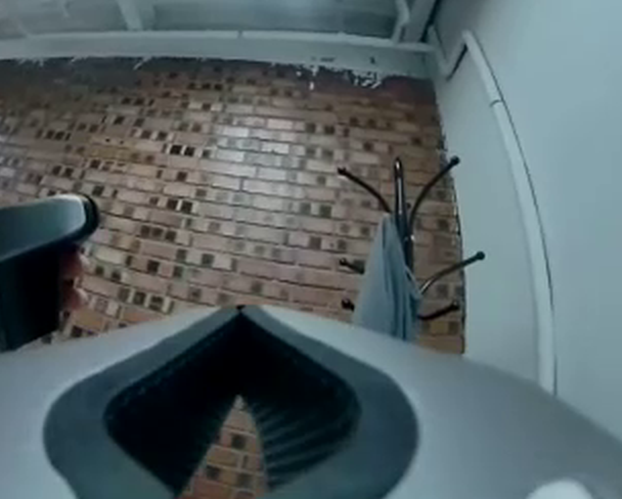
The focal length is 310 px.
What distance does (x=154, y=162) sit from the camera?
110.6cm

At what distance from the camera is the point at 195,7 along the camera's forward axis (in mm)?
1359

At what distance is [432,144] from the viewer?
50.23 inches

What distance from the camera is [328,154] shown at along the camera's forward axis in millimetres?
1207

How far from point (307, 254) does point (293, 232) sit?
0.09m

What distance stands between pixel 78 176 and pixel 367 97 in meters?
1.35

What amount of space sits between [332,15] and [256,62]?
23.78 inches

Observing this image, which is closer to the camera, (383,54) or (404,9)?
(404,9)

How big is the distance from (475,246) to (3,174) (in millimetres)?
2040

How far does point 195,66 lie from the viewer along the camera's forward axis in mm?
1255

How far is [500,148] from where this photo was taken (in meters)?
0.92

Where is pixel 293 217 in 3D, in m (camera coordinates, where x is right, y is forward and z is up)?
(-0.061, 1.124, 0.112)

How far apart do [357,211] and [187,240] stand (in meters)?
0.63

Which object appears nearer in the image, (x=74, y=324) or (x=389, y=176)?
(x=74, y=324)

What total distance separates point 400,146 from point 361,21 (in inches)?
35.48

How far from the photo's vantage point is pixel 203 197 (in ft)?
3.61

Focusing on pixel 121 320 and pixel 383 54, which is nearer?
pixel 121 320

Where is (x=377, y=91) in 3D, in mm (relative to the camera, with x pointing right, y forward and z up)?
(339, 1322, 716)

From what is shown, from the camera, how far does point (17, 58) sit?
1144 millimetres

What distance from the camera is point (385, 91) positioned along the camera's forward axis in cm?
133.1

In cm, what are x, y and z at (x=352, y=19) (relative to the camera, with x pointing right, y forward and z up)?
(30.7, 147.5, 129.3)
